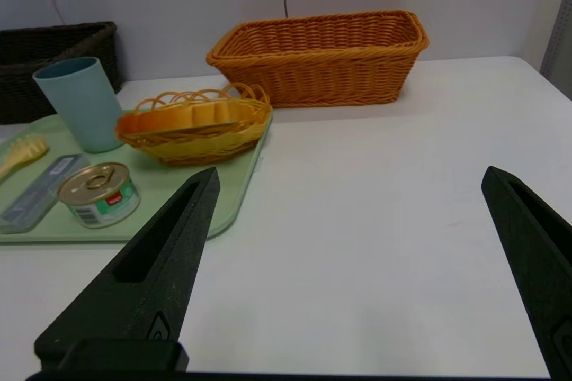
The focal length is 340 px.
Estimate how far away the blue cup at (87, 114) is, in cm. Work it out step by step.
Actual size ~ 12.1 cm
Opposite edges: (62, 60), (104, 151)
Apparent size = sqrt((104 - 62)**2 + (151 - 60)**2) = 100 px
Depth = focal length * actual size / apparent size = 340 * 12.1 / 100 = 41.1 cm
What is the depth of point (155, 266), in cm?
7.7
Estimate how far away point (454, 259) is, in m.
0.271
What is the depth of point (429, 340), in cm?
22.3
